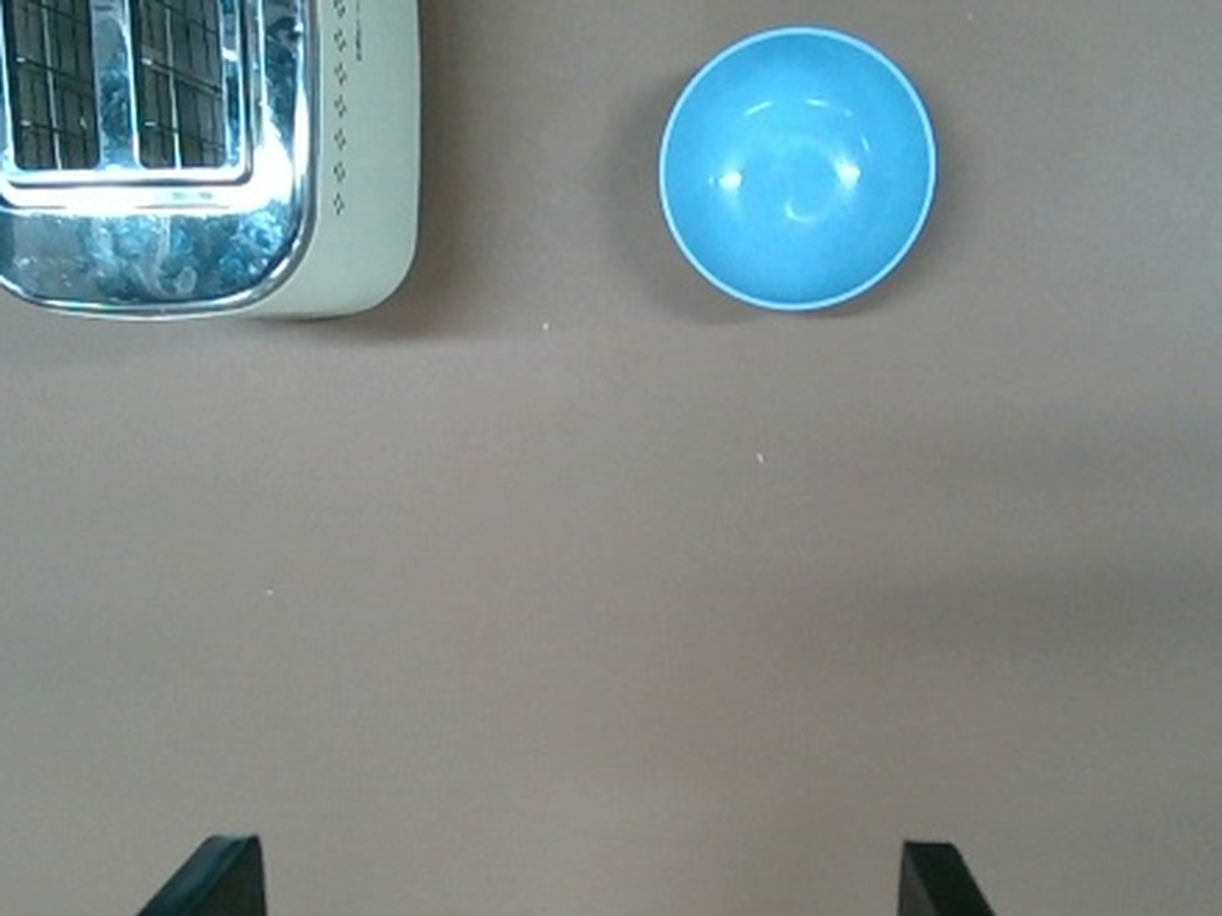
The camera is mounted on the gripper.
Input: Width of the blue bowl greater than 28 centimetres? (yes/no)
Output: No
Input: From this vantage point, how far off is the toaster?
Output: 43.9 centimetres
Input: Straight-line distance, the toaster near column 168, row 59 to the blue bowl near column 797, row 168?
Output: 30.1 centimetres
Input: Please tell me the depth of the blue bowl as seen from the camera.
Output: 56.3 centimetres
